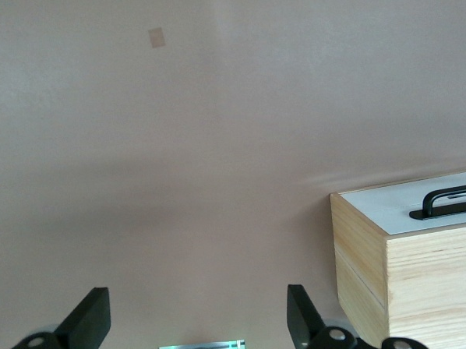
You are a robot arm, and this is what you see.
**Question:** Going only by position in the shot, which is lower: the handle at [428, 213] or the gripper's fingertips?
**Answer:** the gripper's fingertips

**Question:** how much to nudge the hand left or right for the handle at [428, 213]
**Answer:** right: 0.307m

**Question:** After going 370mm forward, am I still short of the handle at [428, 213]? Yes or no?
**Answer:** no

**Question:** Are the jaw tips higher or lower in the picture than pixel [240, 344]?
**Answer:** higher

